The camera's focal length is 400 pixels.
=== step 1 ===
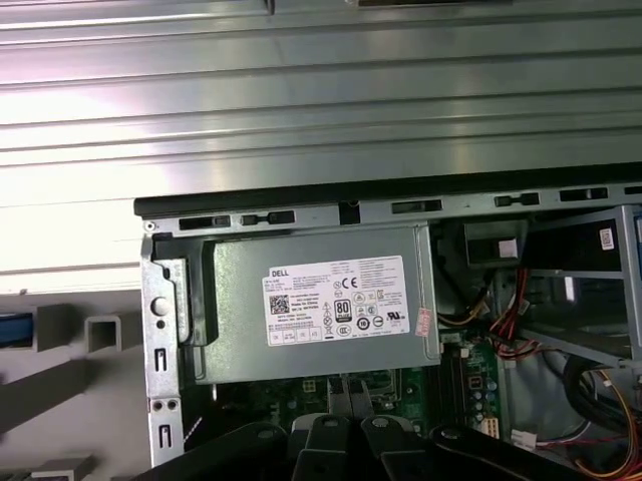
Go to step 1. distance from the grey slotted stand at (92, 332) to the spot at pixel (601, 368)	41 centimetres
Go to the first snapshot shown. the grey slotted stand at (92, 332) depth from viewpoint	33 centimetres
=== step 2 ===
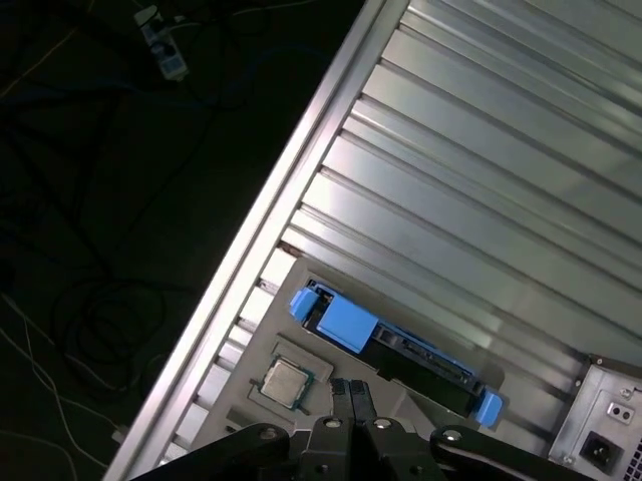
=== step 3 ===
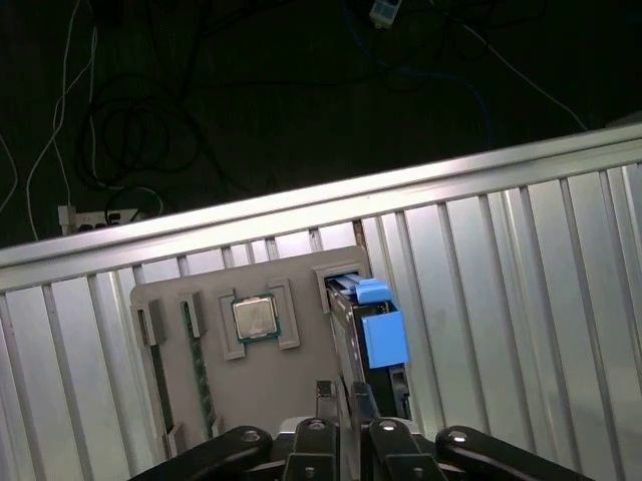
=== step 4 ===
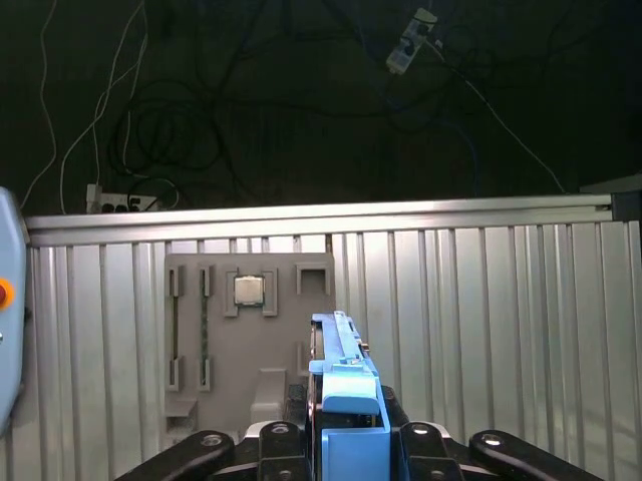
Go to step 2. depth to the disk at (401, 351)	21 centimetres
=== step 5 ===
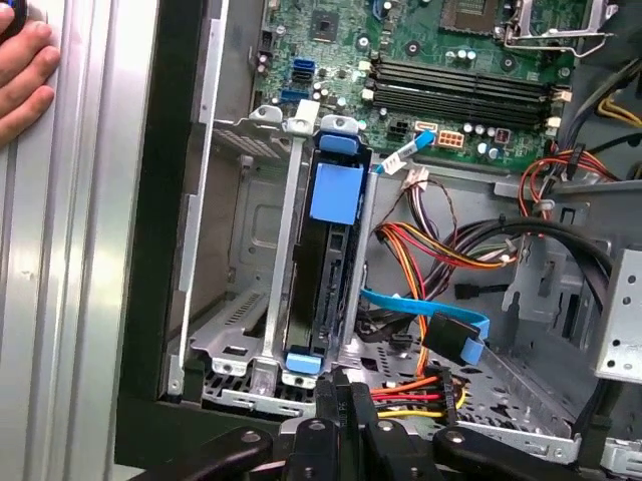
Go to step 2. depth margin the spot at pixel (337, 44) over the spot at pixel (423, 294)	86 centimetres
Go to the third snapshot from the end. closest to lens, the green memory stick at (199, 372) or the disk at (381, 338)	The disk
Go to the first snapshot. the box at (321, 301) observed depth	21 centimetres
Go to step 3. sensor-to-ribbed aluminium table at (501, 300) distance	37 centimetres
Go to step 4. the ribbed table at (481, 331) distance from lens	51 centimetres
